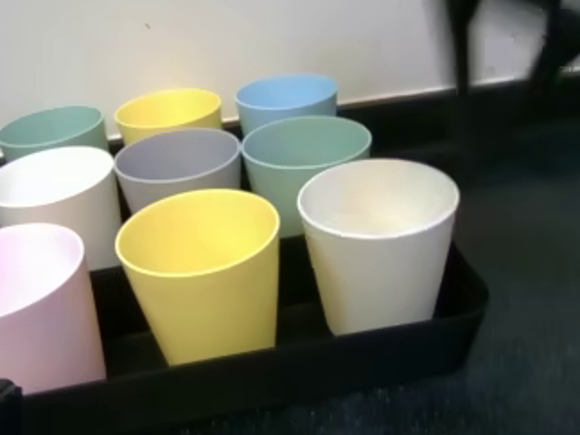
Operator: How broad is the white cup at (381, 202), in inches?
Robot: 2.6 inches
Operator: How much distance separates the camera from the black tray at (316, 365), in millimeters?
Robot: 283 millimeters
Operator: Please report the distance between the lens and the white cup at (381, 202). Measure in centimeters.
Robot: 31.9 centimeters
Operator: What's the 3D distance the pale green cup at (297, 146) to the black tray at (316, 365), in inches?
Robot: 6.6 inches
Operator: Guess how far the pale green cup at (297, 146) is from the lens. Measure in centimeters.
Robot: 39.5 centimeters
